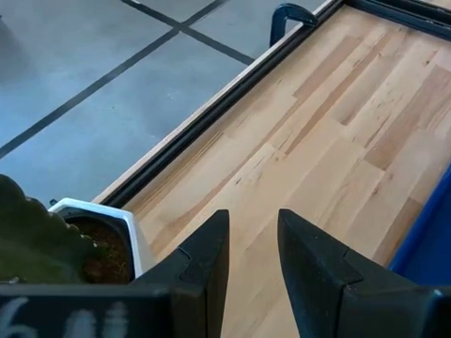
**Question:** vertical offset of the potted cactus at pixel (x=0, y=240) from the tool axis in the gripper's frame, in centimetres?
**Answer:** 4.2 cm down

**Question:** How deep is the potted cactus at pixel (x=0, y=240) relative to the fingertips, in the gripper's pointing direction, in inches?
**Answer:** Approximately 2.1 in

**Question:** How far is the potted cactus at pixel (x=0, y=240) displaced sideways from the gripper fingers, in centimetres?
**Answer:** 14.3 cm to the left

